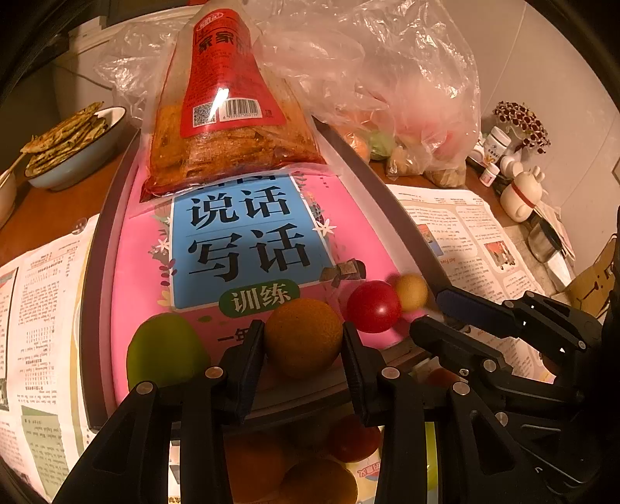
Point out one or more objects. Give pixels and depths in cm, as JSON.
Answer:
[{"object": "small yellow fruit", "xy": [412, 292], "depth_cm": 14.5}, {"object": "green fruit", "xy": [167, 351], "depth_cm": 8.6}, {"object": "snack bag", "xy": [229, 116], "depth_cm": 16.6}, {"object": "red tomato", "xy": [373, 306], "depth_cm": 12.8}, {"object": "pink book", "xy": [248, 248], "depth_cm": 16.7}]

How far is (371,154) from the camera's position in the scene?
27.3 cm

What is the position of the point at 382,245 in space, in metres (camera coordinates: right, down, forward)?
(0.064, -0.016, 0.191)

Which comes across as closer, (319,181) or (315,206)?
(315,206)

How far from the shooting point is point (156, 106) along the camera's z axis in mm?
170

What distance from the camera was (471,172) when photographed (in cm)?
37.5

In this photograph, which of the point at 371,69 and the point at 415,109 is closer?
the point at 371,69

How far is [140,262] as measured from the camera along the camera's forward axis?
5.65 inches

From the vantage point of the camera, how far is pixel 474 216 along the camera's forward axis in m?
0.274

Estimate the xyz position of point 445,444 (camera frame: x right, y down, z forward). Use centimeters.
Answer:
(4.6, 5.8, 5.1)

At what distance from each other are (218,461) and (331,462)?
74mm

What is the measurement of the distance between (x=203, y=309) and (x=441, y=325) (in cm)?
13.5

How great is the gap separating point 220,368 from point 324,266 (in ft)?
0.355

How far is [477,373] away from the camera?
3.06 inches

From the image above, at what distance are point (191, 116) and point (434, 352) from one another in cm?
24.4

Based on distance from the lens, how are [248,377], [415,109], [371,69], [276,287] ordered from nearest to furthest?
[248,377], [276,287], [371,69], [415,109]

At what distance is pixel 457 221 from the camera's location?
0.255 m

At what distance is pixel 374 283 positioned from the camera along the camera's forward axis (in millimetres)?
136
